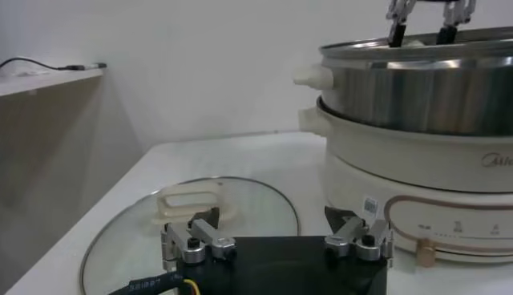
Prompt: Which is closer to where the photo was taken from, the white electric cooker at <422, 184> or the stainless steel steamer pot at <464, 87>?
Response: the stainless steel steamer pot

